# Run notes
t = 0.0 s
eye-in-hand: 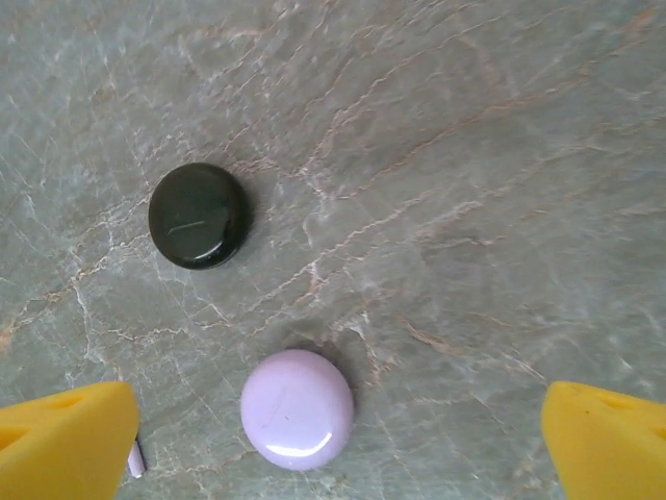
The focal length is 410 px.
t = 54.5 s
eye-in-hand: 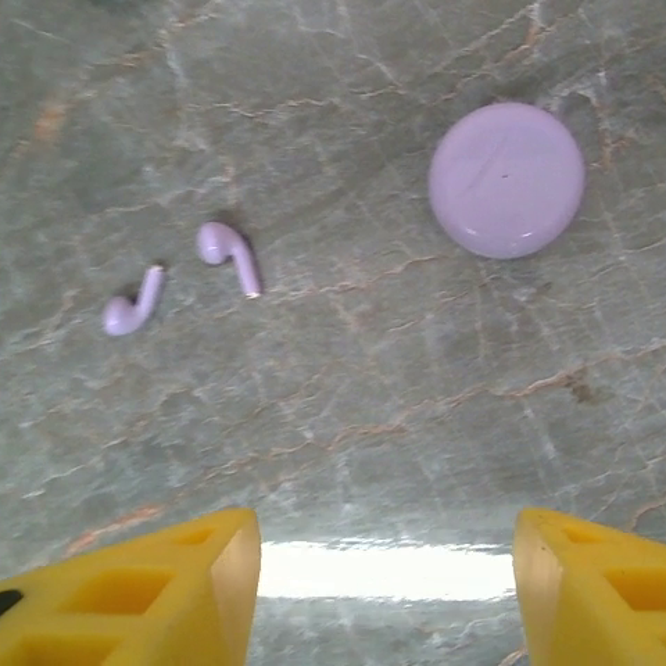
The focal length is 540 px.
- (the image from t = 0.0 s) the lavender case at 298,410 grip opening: 49 millimeters
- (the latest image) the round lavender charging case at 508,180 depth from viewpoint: 170 millimeters
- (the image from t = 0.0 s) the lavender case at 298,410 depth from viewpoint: 165 millimeters
